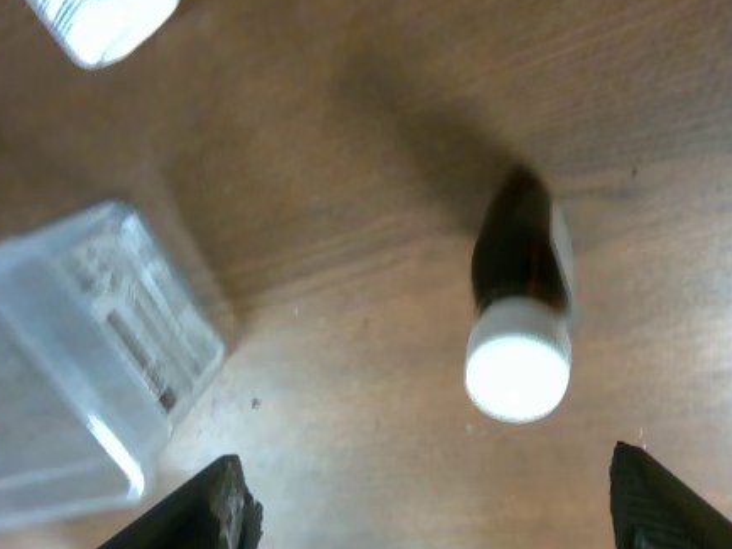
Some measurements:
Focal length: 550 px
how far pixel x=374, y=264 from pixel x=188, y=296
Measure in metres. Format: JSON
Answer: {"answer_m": 0.111}
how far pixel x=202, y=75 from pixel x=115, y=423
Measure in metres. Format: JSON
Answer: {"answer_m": 0.161}
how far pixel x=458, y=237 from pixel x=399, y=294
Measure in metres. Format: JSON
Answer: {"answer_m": 0.046}
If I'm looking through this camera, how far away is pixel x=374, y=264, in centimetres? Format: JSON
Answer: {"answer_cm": 27.9}
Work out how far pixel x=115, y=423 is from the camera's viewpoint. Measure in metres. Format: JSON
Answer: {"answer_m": 0.244}
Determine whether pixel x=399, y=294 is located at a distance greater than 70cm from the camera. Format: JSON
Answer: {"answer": false}
